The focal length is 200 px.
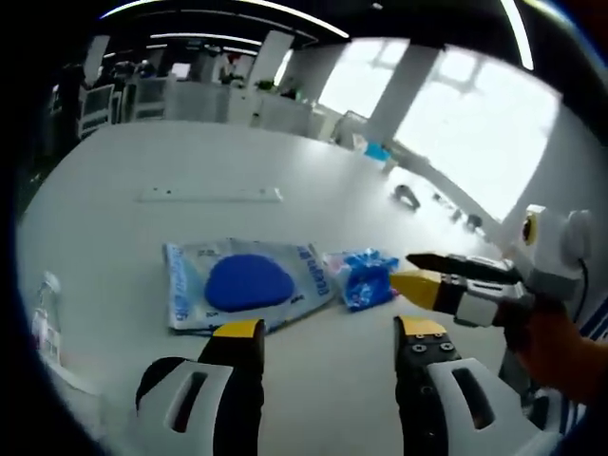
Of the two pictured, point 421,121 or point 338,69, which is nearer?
point 421,121

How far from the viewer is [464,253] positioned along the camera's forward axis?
657 mm

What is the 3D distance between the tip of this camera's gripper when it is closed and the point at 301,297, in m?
0.128

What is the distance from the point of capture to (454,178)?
71.12 inches

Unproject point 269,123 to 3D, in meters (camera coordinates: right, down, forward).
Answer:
(-0.378, -0.778, 1.221)

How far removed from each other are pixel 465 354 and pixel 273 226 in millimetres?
446

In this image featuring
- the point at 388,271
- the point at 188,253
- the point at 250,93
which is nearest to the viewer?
the point at 188,253

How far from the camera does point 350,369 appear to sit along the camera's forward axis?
0.201m

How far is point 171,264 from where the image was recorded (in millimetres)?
177

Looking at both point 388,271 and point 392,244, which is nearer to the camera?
point 388,271

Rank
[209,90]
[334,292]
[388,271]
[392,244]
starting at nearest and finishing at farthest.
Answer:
[334,292] → [388,271] → [392,244] → [209,90]

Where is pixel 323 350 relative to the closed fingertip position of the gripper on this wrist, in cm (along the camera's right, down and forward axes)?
(0.3, 8.6, 8.7)

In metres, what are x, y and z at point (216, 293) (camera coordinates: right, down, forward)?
(-0.120, 0.066, 0.197)

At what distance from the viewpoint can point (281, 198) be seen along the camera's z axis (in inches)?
16.69

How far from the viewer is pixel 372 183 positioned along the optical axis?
30.25 inches

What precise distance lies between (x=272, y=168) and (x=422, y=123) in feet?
7.769

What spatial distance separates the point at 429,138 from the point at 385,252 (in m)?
2.267

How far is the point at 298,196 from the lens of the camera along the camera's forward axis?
45.8cm

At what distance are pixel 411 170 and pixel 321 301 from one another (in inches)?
93.52

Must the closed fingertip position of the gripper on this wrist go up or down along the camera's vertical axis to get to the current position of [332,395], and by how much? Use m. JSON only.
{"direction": "down", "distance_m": 0.125}

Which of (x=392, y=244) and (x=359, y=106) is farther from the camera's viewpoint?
(x=359, y=106)

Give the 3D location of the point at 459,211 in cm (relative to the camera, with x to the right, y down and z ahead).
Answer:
(86.1, -14.7, 106.7)

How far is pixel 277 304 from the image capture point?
0.752 feet

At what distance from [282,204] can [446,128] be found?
7.709ft

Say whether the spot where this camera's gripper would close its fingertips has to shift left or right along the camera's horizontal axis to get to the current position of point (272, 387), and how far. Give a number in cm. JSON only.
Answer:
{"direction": "left", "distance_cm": 4.9}

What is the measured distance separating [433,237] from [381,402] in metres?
0.579

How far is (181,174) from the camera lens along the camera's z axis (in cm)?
34.4
